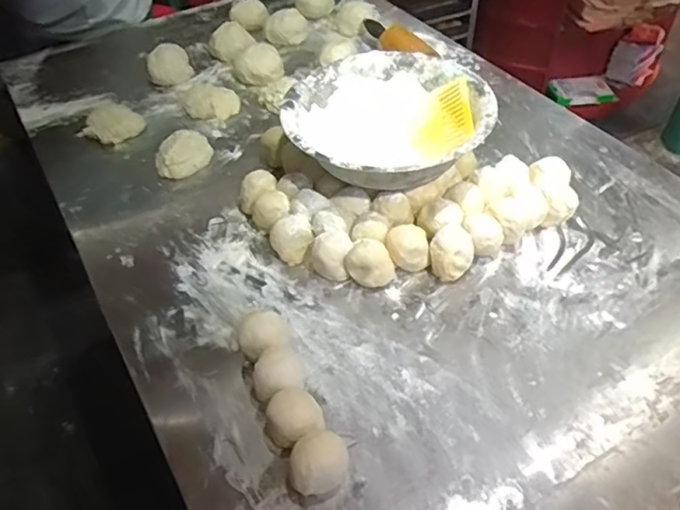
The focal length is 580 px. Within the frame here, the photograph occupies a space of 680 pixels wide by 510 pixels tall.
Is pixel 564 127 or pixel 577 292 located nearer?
pixel 577 292

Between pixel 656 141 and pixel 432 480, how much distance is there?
78.80 inches

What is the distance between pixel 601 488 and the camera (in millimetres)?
554

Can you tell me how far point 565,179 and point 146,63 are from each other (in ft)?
2.628

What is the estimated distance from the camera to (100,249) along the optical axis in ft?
2.682

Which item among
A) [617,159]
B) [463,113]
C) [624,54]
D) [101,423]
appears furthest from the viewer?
[624,54]

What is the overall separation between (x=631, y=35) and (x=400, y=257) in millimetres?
1959

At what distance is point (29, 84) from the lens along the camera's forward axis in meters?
1.110

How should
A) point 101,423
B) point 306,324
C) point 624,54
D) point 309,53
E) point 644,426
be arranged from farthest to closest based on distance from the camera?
point 624,54
point 101,423
point 309,53
point 306,324
point 644,426

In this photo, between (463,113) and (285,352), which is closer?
(285,352)

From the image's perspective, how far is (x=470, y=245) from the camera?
728 mm

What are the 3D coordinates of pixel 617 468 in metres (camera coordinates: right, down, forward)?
(0.269, 0.207, 0.566)

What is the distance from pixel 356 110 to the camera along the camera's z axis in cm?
87.0

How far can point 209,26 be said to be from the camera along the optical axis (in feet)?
4.188

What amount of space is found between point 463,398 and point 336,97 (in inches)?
18.93

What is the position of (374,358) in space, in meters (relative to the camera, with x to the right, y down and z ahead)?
(0.039, 0.116, 0.660)

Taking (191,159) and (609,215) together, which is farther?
(191,159)

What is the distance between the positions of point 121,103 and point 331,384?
702 millimetres

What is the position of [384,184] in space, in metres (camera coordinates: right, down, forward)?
(0.058, -0.091, 0.755)

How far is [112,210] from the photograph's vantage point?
35.02 inches

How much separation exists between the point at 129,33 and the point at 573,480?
3.902 feet

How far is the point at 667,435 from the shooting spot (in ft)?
1.930

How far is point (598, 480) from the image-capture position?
55.9 cm
